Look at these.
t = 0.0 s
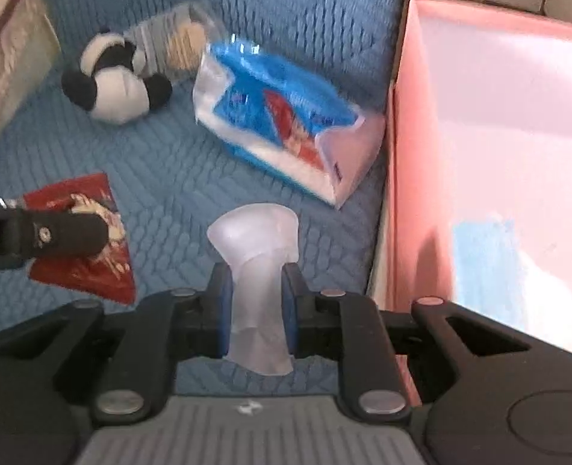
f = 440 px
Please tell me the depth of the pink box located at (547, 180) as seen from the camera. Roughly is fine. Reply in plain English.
I'd say 0.33 m.
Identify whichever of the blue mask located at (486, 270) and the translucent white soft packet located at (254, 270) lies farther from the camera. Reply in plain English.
The blue mask is the more distant one.
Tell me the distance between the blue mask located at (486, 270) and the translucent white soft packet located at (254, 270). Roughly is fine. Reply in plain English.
Around 0.19 m, point to point.
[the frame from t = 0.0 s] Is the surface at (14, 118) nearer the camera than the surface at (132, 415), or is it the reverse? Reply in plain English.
It's the surface at (132, 415).
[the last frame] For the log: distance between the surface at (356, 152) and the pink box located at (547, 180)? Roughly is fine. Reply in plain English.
0.18 m or so.
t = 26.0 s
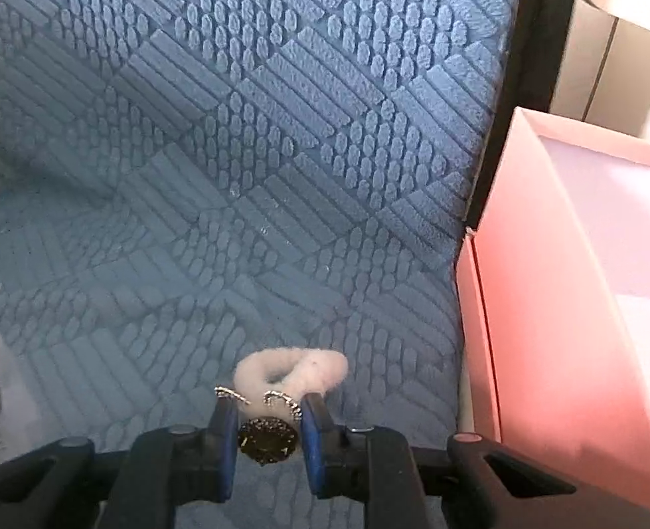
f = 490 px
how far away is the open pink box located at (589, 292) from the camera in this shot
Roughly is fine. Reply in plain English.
About 0.15 m from the camera.
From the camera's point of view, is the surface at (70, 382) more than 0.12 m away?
yes
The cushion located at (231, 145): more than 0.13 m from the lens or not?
yes
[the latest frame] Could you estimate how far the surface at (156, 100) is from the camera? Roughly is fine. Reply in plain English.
The camera is 0.30 m from the surface at (156, 100).
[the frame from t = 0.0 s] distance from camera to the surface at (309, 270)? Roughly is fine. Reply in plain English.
The depth is 0.30 m.
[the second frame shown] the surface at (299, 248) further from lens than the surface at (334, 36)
yes
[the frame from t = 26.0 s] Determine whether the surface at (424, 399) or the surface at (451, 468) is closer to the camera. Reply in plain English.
It's the surface at (451, 468).
